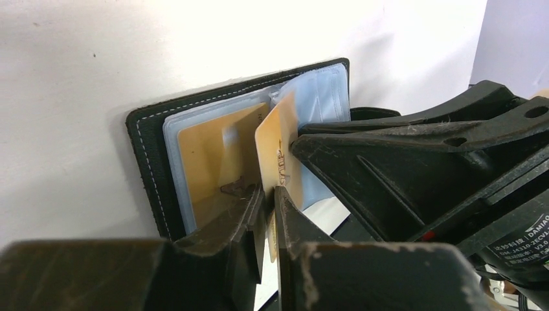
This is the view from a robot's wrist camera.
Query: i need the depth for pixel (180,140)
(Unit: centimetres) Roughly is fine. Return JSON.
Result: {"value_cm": 12}
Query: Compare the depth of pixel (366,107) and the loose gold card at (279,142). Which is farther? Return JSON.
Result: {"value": "pixel (366,107)"}
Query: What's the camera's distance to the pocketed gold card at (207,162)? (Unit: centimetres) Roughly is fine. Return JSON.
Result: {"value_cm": 13}
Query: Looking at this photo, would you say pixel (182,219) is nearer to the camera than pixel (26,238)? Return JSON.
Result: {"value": false}
